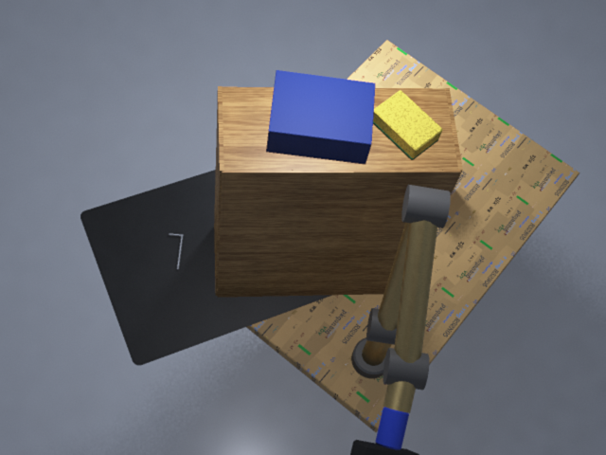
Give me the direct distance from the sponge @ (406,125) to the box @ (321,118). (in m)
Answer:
0.15 m
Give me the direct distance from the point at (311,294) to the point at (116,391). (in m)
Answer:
0.86 m
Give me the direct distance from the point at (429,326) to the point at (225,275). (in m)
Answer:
0.46 m
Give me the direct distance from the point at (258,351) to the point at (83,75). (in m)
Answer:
1.11 m
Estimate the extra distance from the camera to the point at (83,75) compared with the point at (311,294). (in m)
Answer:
1.07 m
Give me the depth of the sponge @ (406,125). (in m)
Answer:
1.52 m
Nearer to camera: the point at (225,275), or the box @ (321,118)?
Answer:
the box @ (321,118)
